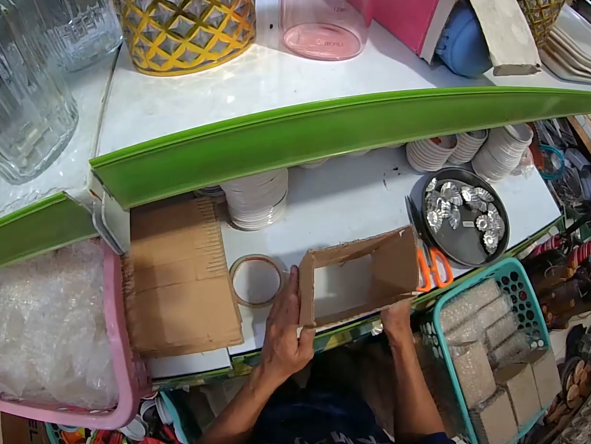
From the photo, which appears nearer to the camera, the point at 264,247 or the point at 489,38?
the point at 489,38

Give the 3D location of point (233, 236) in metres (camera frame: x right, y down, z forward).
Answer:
(-0.106, 0.025, 0.497)

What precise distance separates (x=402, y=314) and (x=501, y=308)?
45.1 cm

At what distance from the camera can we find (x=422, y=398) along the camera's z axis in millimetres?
371

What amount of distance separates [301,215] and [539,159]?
117.6 cm

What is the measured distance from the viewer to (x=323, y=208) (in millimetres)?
535

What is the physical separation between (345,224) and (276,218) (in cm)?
12.4

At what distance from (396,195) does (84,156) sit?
524mm

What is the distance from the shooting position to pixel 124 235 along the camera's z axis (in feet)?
0.506

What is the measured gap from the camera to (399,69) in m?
0.174

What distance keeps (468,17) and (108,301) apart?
445 millimetres

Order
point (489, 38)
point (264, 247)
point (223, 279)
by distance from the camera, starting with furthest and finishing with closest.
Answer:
point (264, 247)
point (223, 279)
point (489, 38)

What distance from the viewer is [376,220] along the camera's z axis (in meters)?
0.522

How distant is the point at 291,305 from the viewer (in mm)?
332

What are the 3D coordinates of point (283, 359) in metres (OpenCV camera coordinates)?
(-0.015, 0.185, 0.363)

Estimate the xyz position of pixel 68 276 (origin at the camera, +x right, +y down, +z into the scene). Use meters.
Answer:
(-0.356, 0.093, 0.352)

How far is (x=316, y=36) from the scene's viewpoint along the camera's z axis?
0.183 m

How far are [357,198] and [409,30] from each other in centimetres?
37.9

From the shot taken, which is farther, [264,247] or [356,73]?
[264,247]

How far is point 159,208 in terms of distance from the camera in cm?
43.7

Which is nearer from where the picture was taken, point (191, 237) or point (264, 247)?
point (191, 237)

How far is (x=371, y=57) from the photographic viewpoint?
178mm

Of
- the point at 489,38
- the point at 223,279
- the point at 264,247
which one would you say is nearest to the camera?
the point at 489,38
